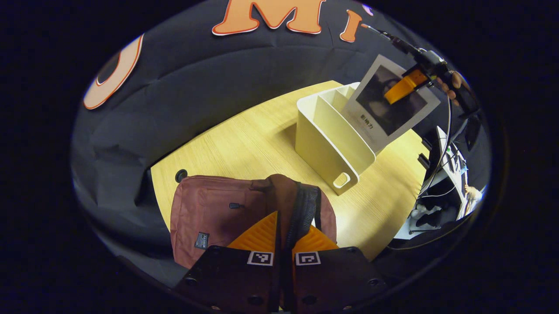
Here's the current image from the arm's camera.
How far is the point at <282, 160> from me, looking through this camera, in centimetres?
42.4 centimetres
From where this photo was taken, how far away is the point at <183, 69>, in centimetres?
20.2 centimetres
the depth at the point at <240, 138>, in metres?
0.465 metres
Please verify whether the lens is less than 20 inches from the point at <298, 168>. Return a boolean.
true
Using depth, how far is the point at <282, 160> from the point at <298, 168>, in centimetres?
5.6 centimetres
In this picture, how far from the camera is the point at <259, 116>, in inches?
20.5 inches
